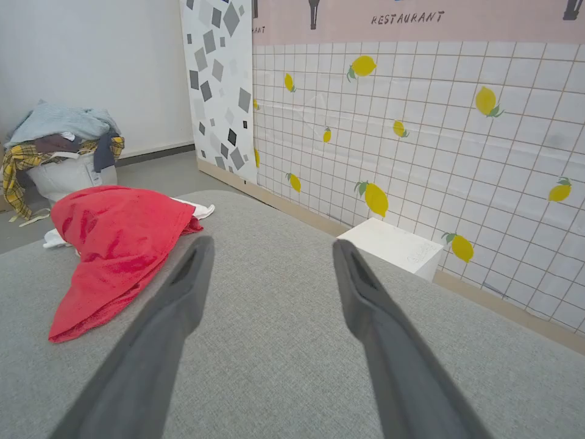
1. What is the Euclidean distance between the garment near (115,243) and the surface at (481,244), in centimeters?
Close to 80.6cm.
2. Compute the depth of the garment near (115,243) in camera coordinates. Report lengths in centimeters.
The garment near (115,243) sits about 30.9cm away.
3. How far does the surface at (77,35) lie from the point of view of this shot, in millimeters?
That's 1387mm.
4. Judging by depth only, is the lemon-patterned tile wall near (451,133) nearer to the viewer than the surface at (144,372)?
nope
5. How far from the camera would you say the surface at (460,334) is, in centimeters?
Close to 29.4cm.
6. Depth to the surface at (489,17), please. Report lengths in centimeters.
Approximately 62.3cm.
